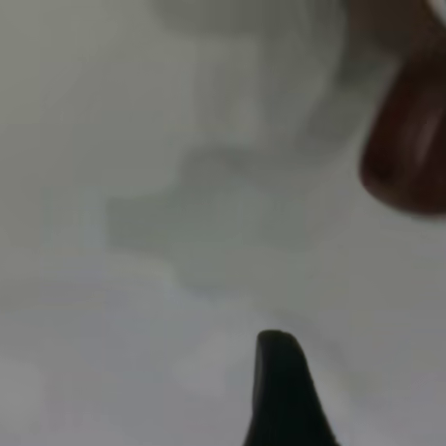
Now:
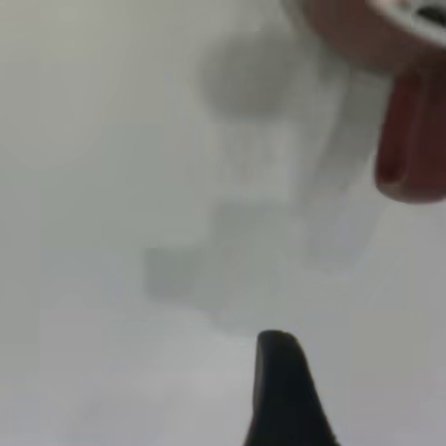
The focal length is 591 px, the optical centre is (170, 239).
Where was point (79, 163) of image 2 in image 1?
out of view
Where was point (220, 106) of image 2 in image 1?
out of view
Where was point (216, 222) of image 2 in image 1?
out of view
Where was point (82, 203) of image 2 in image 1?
out of view
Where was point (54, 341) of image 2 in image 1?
[106, 43]
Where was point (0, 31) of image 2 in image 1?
out of view
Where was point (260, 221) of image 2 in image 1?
out of view
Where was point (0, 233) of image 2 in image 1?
out of view
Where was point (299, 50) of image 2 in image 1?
out of view
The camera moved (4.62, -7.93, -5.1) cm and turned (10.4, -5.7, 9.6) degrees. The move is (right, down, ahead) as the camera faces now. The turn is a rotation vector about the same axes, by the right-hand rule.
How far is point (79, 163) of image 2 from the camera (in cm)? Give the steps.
Match in image 1: out of view, so can't triangulate
Depth ≈ 26.2 cm
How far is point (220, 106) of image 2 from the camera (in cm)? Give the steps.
Match in image 1: out of view, so can't triangulate
Depth ≈ 24.4 cm
